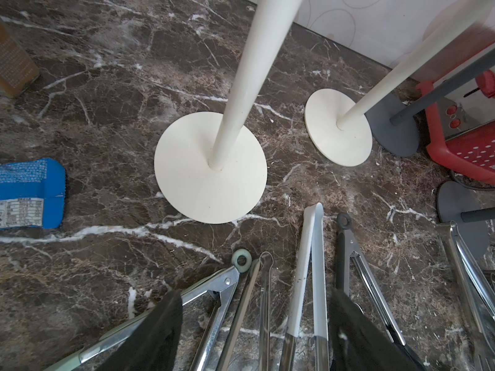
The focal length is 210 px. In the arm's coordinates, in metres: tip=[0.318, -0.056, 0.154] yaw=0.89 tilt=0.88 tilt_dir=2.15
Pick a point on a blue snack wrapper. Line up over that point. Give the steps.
Blue snack wrapper: at (10, 195)
Spot straight below the gripper: (210, 283)
Offset right in the picture ≈ -0.175 m
Offset up in the picture ≈ 0.069 m
Picture right, in the arm's axes = (cos(yaw), sin(yaw)) = (cos(0.89), sin(0.89)) = (0.629, 0.777)
Picture up, in the arm's axes = (-sin(yaw), cos(yaw)) = (-0.777, 0.629)
Move = offset right · picture right + offset up · picture up = -0.175 · (0.629, 0.777) + 0.069 · (-0.777, 0.629) = (-0.164, -0.093) m
Goal = tip + move = (0.318, -0.056) + (-0.164, -0.093) = (0.154, -0.149) m
Length of the move = √((-0.164)² + (-0.093)²) = 0.189 m
Lined up already (within 0.02 m)? 0.189 ≥ 0.02, so no
